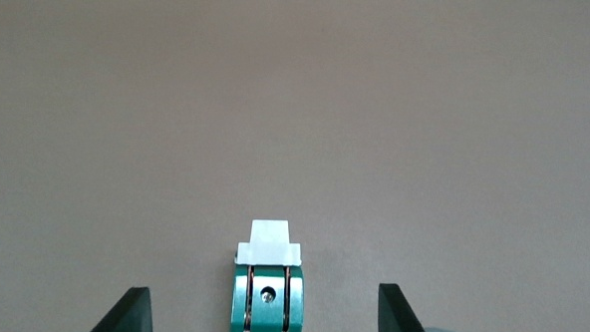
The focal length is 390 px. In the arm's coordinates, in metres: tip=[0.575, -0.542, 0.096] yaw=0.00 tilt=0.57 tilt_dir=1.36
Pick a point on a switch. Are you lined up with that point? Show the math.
Switch: pixel (268, 315)
Going straight down, the gripper lands at: (260, 305)
Error right in the image ≈ 0.005 m
Error up in the image ≈ -0.006 m
Image right, in the arm's axes = (cos(yaw), sin(yaw)) = (cos(0.00), sin(0.00)) = (1.000, 0.000)
Image up, in the arm's axes = (-sin(yaw), cos(yaw)) = (0.000, 1.000)
Move = error right * image right + error up * image up = 0.005 * (1.000, 0.000) + (-0.006) * (0.000, 1.000) = (0.005, -0.006) m
Goal = tip + move = (0.575, -0.542) + (0.005, -0.006) = (0.580, -0.548) m
Length of the move = sqrt(0.005^2 + (-0.006)^2) = 0.008 m
Lined up (within 0.02 m)? 0.008 < 0.02, so yes
